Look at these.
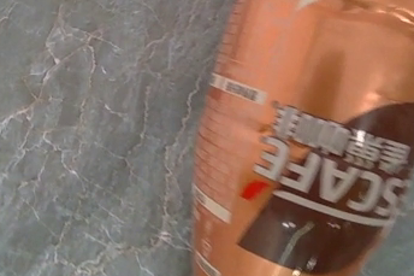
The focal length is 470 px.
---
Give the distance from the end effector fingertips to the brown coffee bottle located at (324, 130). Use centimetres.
around 4.1 cm

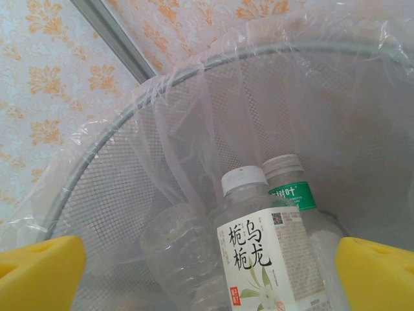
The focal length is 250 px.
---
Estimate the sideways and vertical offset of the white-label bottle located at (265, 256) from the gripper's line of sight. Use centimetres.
right: 3.9 cm, then down: 7.0 cm

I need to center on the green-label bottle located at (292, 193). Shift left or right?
right

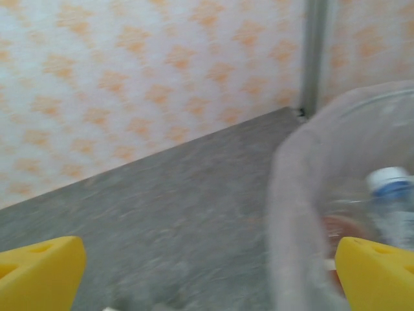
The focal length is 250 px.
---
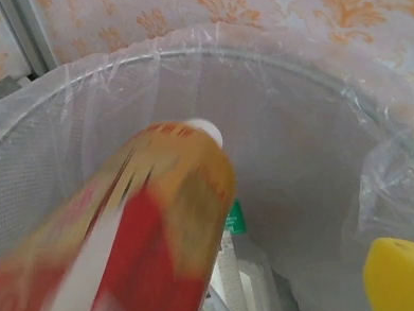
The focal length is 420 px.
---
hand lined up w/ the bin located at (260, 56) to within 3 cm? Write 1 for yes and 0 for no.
0

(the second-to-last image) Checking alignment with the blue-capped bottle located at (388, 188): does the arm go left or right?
right

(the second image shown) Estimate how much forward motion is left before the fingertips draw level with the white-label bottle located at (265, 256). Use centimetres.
around 6.0 cm

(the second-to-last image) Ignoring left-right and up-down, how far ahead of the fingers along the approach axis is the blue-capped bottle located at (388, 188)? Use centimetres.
around 13.8 cm

